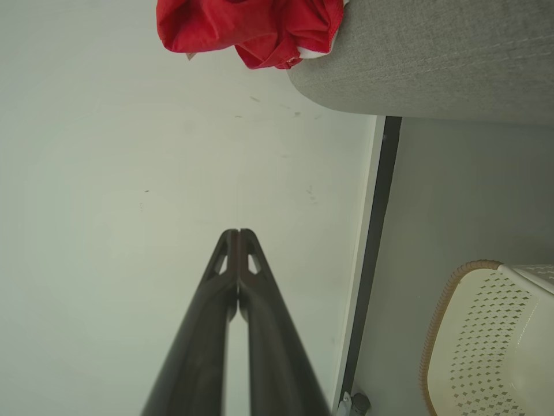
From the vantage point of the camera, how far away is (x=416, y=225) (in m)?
0.66

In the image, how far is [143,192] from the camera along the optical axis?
1.968 ft

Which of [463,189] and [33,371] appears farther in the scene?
[33,371]

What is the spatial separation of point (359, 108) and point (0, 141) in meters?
0.66

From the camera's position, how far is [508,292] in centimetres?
41.9

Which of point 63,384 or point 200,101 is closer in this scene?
point 200,101

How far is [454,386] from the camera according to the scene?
0.46 m

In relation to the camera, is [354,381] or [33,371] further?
[354,381]

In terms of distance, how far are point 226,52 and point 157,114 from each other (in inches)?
7.10

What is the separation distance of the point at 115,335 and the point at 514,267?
0.87m

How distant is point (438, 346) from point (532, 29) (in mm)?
462

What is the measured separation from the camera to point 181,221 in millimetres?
645

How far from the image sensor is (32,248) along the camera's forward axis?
0.57 meters

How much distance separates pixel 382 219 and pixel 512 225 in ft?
1.06

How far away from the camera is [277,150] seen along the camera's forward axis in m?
0.64

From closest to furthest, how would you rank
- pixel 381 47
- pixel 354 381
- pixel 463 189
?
pixel 381 47 < pixel 463 189 < pixel 354 381

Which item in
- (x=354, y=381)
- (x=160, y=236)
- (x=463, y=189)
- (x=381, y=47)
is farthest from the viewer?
(x=354, y=381)

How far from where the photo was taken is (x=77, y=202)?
0.57 metres

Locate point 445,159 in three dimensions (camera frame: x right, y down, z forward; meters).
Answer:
(0.327, -0.093, 0.575)

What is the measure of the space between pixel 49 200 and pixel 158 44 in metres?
0.39

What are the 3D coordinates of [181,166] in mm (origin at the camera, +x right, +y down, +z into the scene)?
(-210, -92, 601)

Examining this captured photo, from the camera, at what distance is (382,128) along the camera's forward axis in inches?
26.13

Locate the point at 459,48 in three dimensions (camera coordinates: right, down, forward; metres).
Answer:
(0.103, -0.090, 0.169)
